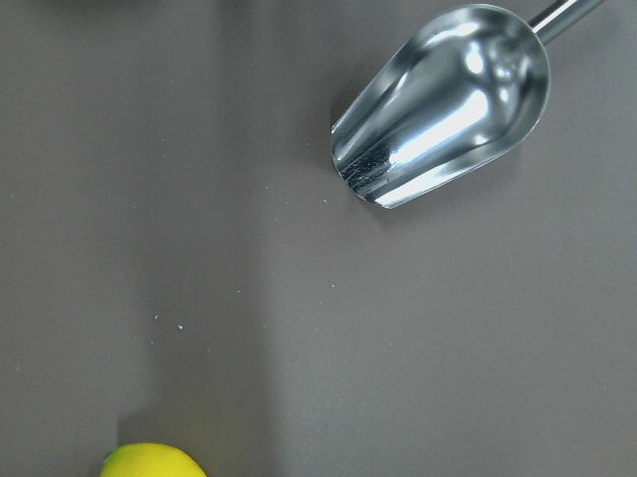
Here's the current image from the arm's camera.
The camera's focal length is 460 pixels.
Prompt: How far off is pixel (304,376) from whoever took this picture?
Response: 13.6 inches.

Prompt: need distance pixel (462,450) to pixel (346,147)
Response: 9.6 inches.

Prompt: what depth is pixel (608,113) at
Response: 13.0 inches.

